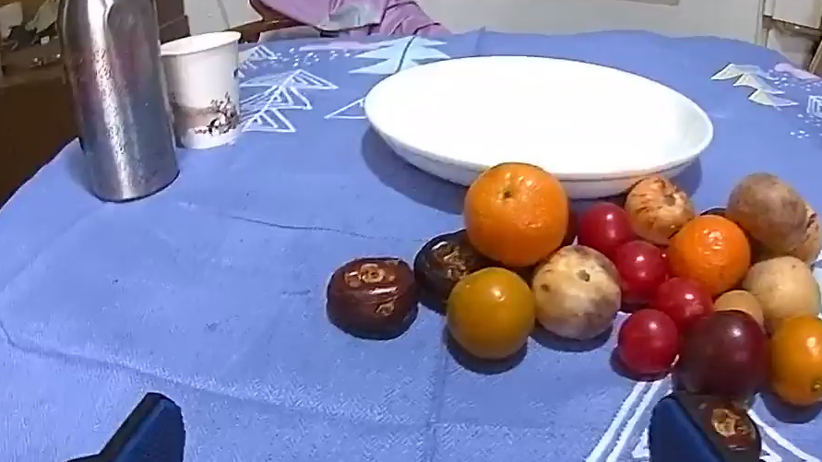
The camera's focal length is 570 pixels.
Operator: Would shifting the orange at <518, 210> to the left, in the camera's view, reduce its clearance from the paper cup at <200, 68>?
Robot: yes
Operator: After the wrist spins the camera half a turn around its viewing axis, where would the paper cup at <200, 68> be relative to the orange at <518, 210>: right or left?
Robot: right
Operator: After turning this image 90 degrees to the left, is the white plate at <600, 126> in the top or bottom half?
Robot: top
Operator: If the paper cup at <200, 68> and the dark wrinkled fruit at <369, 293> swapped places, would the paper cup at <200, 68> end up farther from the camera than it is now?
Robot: no
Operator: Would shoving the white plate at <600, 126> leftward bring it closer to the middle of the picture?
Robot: yes
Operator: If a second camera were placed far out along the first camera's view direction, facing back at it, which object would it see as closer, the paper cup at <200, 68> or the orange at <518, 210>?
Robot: the paper cup
